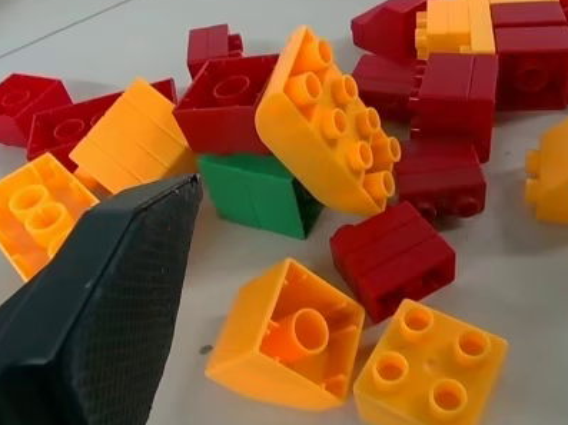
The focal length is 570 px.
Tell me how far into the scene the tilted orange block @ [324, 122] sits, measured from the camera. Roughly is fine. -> around 17 cm
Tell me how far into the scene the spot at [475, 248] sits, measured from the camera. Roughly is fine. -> around 19 cm
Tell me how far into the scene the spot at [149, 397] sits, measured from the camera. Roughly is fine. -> around 8 cm
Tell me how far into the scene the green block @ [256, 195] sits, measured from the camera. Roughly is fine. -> around 20 cm
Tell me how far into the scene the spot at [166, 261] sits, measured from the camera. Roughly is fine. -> around 9 cm
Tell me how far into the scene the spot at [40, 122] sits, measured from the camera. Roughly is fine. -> around 25 cm
